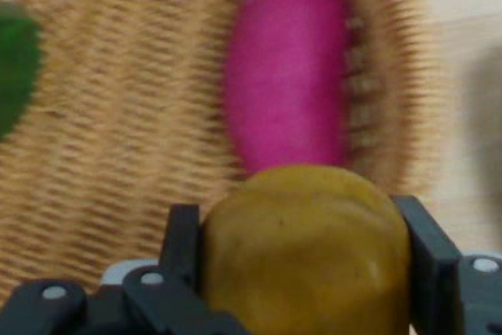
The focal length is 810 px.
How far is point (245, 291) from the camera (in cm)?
15.8
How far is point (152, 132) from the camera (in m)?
0.34
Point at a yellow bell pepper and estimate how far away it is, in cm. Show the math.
Location: (308, 250)
Edges: (202, 266), (409, 266)
Size in the image = 409 - 202 = 207 px
True size ≈ 4.1 cm
Depth = focal length · true size / size in the image = 810 · 4.1 / 207 = 16.0 cm
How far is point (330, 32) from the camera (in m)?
0.30
